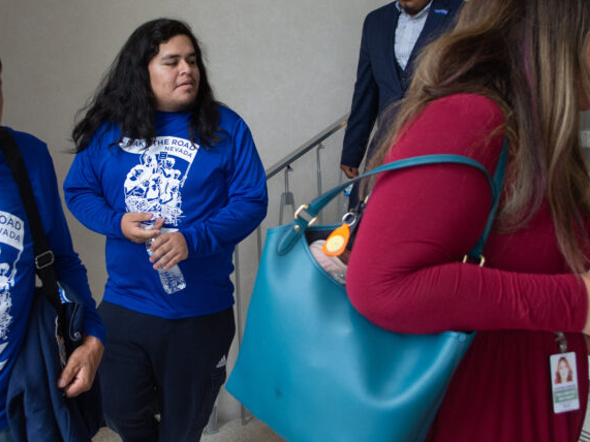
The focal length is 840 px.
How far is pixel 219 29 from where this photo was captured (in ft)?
12.7

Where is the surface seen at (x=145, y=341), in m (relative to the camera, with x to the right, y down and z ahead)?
(-0.47, 0.37, 2.60)

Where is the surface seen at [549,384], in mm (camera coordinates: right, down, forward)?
(350, 226, 1202)

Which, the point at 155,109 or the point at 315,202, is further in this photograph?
the point at 155,109

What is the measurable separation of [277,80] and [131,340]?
185 cm

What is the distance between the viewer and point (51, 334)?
5.47 feet

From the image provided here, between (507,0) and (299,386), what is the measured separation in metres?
0.58

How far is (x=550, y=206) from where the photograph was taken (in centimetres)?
110

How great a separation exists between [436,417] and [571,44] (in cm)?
52

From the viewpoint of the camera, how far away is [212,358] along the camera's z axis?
270cm

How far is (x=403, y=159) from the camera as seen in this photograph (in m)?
1.01

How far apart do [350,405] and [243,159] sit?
1.65 meters

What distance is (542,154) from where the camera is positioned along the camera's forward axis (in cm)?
106

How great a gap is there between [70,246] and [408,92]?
986mm

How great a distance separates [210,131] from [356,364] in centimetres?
163

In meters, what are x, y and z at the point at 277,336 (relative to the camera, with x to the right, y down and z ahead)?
(-0.02, 0.16, 1.15)

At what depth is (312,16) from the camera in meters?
4.11

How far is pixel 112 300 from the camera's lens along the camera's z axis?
2.68 m

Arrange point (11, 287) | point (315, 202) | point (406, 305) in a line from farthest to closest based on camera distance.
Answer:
point (11, 287)
point (315, 202)
point (406, 305)

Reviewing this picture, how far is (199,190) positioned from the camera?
8.37 feet

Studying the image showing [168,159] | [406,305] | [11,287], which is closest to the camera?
[406,305]

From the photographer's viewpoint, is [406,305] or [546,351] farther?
[546,351]

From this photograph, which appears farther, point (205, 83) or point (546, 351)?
point (205, 83)
